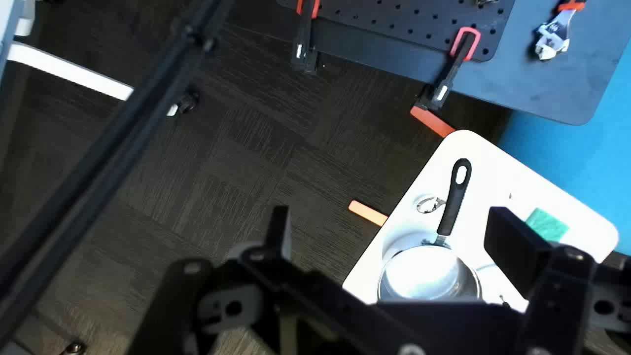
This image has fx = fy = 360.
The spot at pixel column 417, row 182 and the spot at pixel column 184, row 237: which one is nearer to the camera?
spot at pixel column 417, row 182
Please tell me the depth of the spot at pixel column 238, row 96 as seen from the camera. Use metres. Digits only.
1.32
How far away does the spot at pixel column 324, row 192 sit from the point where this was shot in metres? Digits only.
1.34
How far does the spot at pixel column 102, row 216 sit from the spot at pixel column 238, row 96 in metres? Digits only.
0.77
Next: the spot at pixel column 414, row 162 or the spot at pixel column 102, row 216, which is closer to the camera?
spot at pixel column 414, row 162
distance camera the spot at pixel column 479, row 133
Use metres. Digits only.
1.22
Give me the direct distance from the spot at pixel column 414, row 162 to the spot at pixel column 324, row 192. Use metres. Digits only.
0.34
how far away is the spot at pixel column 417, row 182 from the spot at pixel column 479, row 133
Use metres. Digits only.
0.67
